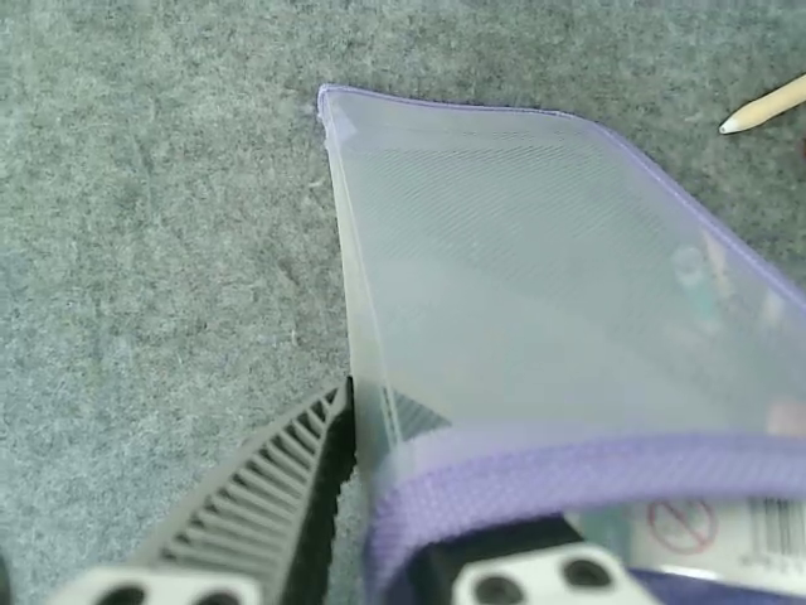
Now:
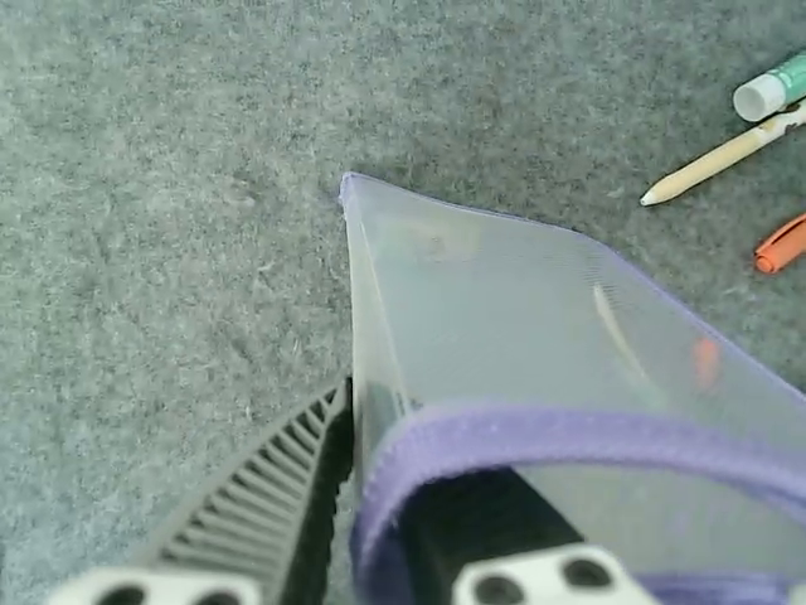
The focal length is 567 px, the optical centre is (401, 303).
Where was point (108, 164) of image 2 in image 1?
[154, 66]
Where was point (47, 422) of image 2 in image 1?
[85, 337]
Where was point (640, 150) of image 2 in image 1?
[722, 74]
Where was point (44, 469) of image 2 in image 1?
[82, 385]
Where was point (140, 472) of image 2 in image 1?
[180, 392]
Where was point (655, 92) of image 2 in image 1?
[741, 10]
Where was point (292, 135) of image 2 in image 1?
[348, 42]
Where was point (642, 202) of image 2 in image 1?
[722, 130]
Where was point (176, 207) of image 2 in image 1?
[224, 116]
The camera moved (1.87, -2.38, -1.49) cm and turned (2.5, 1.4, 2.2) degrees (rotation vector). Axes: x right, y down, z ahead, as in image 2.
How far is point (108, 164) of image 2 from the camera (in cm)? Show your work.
Same point in image 1: (154, 66)
Lens distortion: small
Without the rotation = (154, 66) rotated by (-2.5, -1.4, -2.2) degrees = (133, 102)
Shift in y = 102 - 164 = -62 px
Pixels from centre = 102 - 303 = -201 px
Depth = (focal length * move down - pixels from centre * move ahead) / shift = (567 * (-2.38) - (-201) * (-1.49)) / (-62) = (-1349.46 - 299.49) / (-62) = -1648.95 / (-62) = 26.6 cm
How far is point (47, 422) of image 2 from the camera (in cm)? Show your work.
Same point in image 1: (85, 337)
Lens distortion: small
Without the rotation = (85, 337) rotated by (-2.5, -1.4, -2.2) degrees = (67, 375)
Shift in y = 375 - 422 = -47 px
Pixels from centre = 375 - 303 = 72 px
Depth = (focal length * move down - pixels from centre * move ahead) / shift = (567 * (-2.38) - 72 * (-1.49)) / (-47) = (-1349.46 - (-107.28)) / (-47) = -1242.18 / (-47) = 26.4 cm
